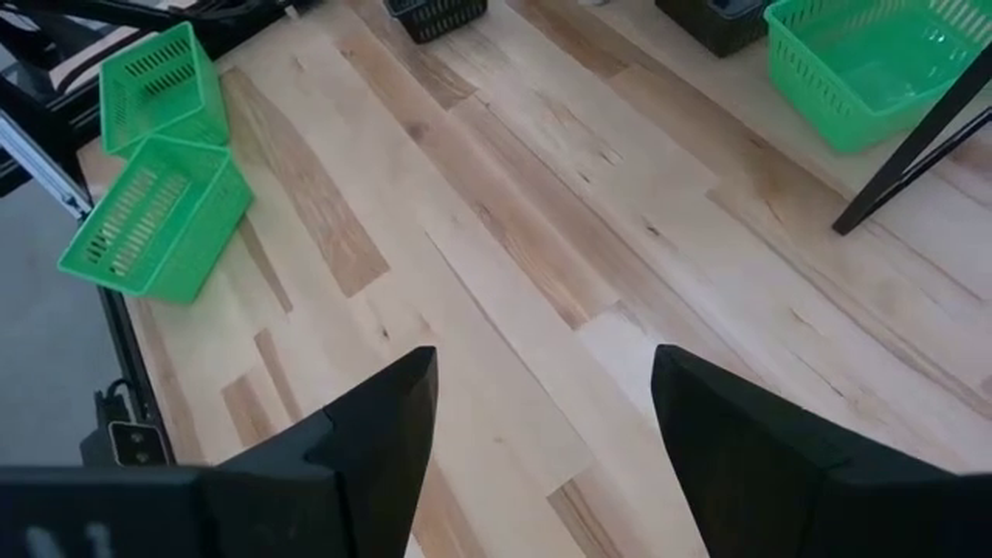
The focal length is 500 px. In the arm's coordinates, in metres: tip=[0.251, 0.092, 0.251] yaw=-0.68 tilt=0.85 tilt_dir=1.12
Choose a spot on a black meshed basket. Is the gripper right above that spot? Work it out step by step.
Black meshed basket: at (724, 24)
Going straight down, the gripper lands at: (616, 479)
Gap right in the picture ≈ 0.126 m
Gap up in the picture ≈ 0.359 m
Picture right, in the arm's axes = (cos(yaw), sin(yaw)) = (cos(-0.68), sin(-0.68)) = (0.778, -0.629)
Picture up, in the arm's axes = (-sin(yaw), cos(yaw)) = (0.629, 0.778)
Move = gap right · picture right + gap up · picture up = 0.126 · (0.778, -0.629) + 0.359 · (0.629, 0.778) = (0.324, 0.200) m
Goal = tip + move = (0.251, 0.092) + (0.324, 0.200) = (0.575, 0.292) m
Distance to move = √(0.324² + 0.200²) = 0.381 m
Lined up (within 0.02 m)? 0.381 ≥ 0.02, so no
